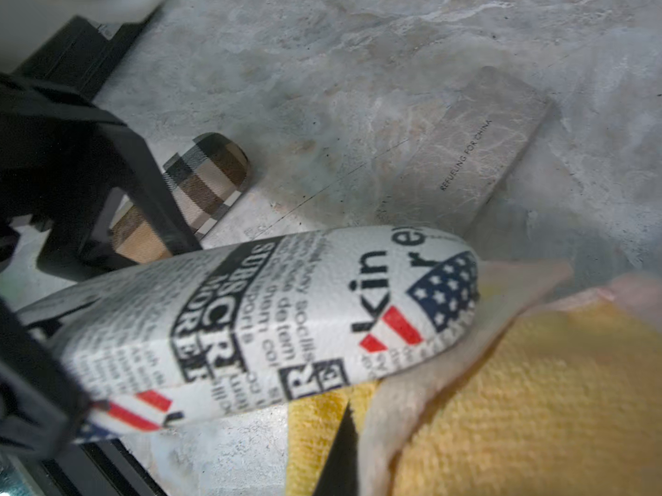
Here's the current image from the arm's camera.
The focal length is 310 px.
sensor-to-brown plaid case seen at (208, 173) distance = 291 mm
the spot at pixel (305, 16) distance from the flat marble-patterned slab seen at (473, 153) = 258 mm
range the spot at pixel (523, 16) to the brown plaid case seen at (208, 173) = 338 mm
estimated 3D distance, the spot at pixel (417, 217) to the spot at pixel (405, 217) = 9 mm
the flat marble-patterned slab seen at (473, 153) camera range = 229 mm
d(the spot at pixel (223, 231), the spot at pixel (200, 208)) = 30 mm
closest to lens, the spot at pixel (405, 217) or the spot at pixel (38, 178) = the spot at pixel (38, 178)
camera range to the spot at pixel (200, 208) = 294 mm
